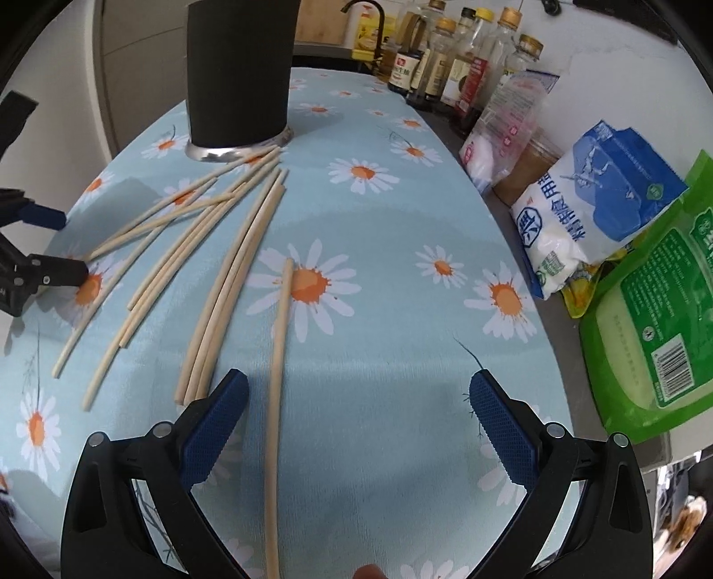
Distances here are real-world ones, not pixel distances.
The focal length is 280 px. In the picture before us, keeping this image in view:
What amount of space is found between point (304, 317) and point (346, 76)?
663 millimetres

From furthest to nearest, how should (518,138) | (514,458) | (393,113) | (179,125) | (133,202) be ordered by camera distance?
(393,113), (179,125), (518,138), (133,202), (514,458)

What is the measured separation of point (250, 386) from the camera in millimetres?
115

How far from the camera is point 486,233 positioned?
212mm

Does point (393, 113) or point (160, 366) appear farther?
point (393, 113)

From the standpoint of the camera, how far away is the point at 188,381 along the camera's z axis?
108 millimetres

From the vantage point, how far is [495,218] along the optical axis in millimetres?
235

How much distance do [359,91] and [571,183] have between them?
0.434m

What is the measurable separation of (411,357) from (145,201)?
235mm

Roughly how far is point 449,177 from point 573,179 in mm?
132

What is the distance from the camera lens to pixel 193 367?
0.368 ft

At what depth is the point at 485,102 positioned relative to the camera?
302mm

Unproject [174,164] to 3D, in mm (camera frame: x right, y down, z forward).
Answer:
(-178, -130, 203)

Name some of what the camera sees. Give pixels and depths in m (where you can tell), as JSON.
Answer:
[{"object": "single chopstick", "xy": [279, 379], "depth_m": 0.120}, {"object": "green packet", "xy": [660, 321]}]

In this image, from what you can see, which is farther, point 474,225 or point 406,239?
point 474,225

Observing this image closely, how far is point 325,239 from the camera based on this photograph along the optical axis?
0.573ft

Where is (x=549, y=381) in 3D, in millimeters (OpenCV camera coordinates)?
(128, 56, 142)

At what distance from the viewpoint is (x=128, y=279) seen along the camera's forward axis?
130 millimetres
